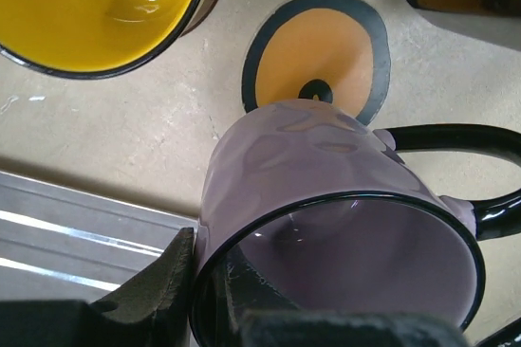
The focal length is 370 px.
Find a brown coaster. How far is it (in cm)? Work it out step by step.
Position in the image: (321, 48)
Endpoints: (251, 46), (390, 61)
Apparent size = √((390 − 251)² + (61 − 46)²) = 140 px
True size ≈ 7.7 cm
Depth = focal length × true size / apparent size = 370 × 7.7 / 140 = 20.4 cm
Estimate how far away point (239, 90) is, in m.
0.21
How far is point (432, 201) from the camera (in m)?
0.10
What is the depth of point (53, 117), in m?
0.22
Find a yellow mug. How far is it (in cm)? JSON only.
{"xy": [69, 9], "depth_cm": 16.9}
